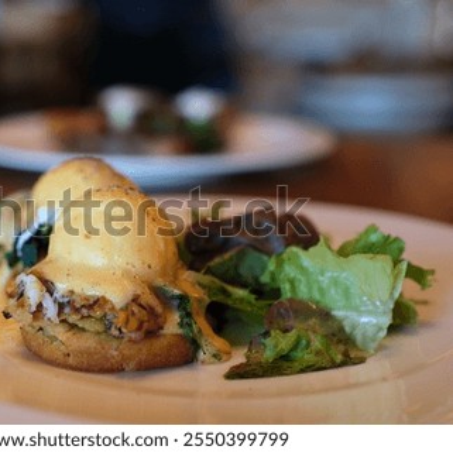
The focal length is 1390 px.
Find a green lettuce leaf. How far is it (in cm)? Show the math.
Pixel: (342, 287)
Endpoints: (271, 260), (393, 308)
Apparent size = √((393 − 271)² + (308 − 260)²) = 131 px
Physical size ≈ 5.8 cm
Depth = focal length × physical size ÷ apparent size = 1390 × 5.8 ÷ 131 = 61.5 cm
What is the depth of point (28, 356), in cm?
59.4
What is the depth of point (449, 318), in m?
0.63
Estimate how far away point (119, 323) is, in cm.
58.3
